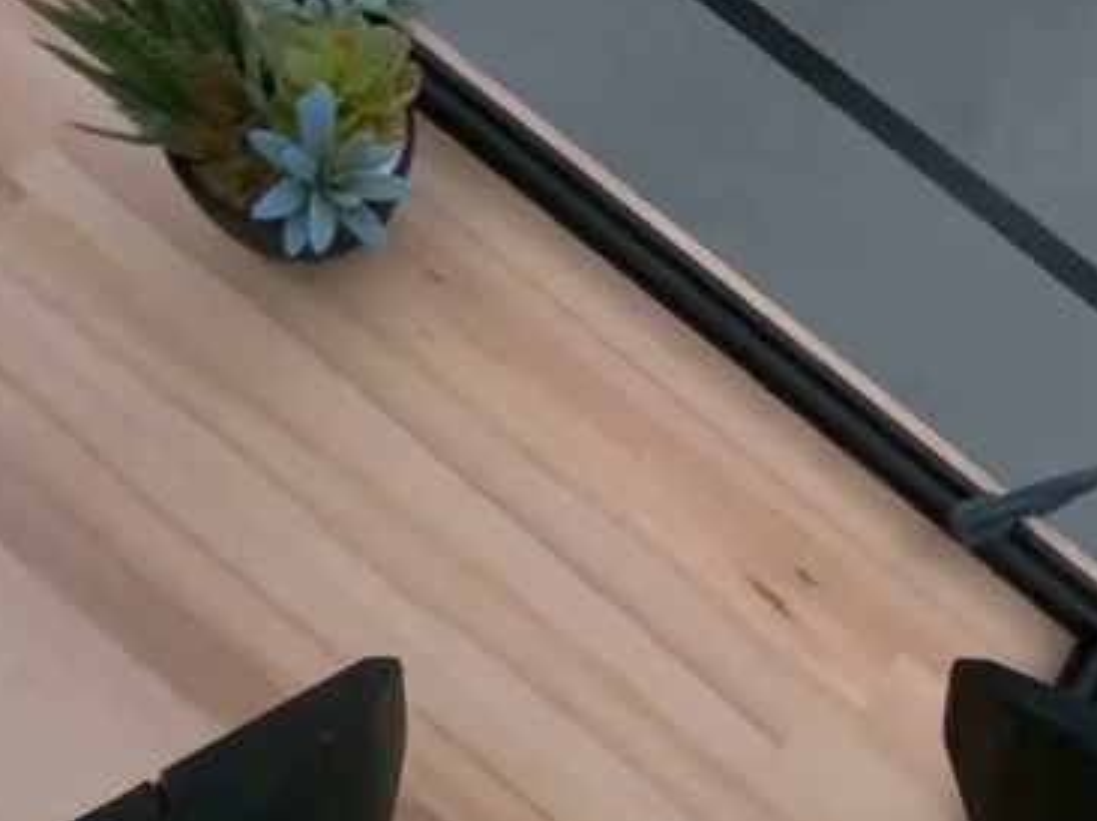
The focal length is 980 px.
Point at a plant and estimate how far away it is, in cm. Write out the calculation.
Location: (340, 178)
Edges: (281, 221), (371, 137)
Size in pixels = √((371 − 281)² + (221 − 137)²) = 123 px
True size ≈ 4.6 cm
Depth = focal length × true size ÷ size in pixels = 980 × 4.6 ÷ 123 = 36.7 cm
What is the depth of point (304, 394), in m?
0.432
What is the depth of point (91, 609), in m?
0.390
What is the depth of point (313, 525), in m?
0.417
